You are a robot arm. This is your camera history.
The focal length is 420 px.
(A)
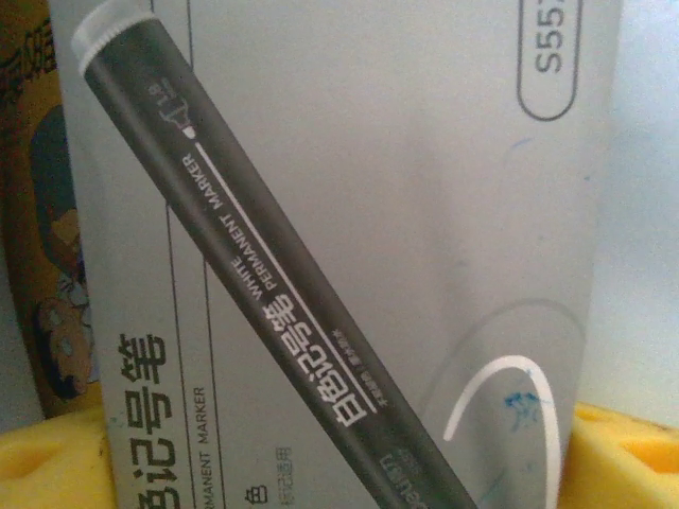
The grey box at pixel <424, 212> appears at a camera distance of 63 mm.
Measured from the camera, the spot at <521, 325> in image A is 67 mm away.
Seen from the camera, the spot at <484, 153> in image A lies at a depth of 62 mm.
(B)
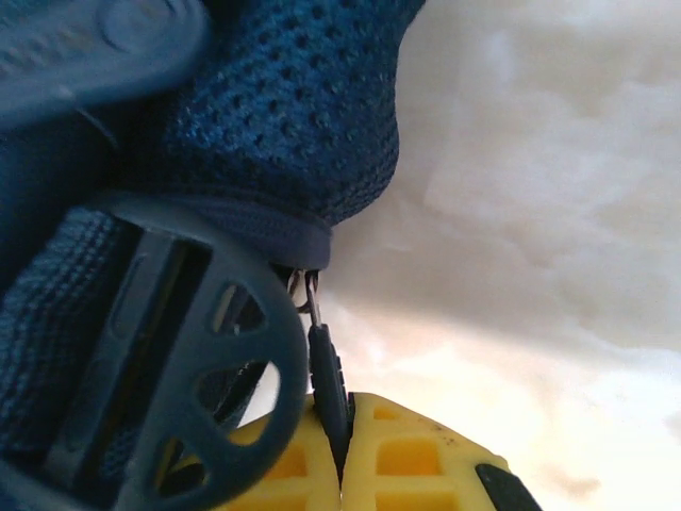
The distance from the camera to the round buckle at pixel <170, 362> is 52 mm.
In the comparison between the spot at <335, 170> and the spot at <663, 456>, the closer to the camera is the spot at <335, 170>.
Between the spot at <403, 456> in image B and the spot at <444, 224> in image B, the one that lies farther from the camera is the spot at <444, 224> in image B.
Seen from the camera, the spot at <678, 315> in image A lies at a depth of 112 mm.
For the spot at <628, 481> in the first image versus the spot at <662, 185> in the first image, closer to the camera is the spot at <628, 481> in the first image.
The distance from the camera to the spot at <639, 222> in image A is 113 mm.
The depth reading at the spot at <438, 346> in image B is 140 mm.
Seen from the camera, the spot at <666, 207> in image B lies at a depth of 126 mm.
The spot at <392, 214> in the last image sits 144 mm from the camera.
